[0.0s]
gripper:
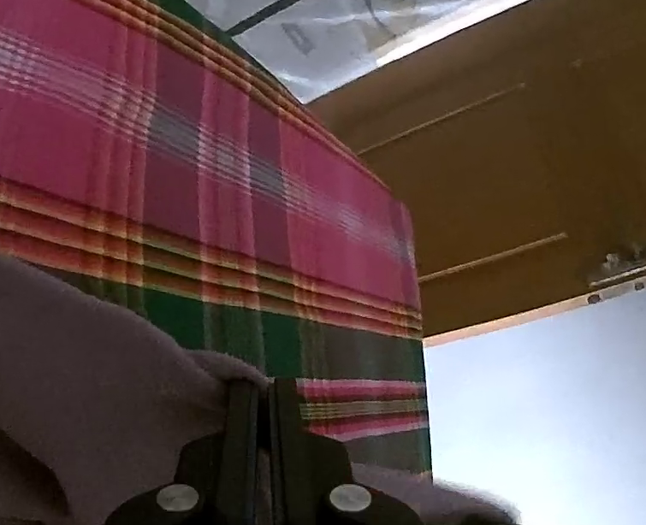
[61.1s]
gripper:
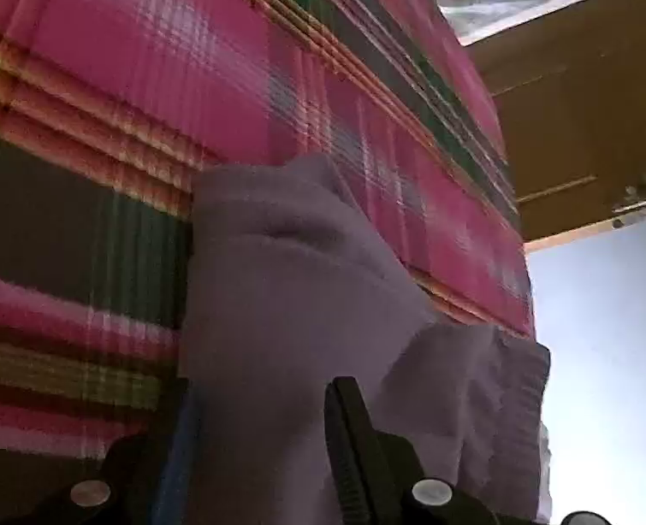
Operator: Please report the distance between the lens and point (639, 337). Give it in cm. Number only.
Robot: 123.7
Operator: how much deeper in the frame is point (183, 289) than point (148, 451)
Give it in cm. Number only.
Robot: 6.8
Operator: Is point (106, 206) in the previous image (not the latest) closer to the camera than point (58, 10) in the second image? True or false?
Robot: False
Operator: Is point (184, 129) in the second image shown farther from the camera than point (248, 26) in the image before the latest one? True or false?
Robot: False
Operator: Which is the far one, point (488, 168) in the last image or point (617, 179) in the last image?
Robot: point (617, 179) in the last image
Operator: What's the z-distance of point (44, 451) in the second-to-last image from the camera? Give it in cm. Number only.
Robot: 12.7
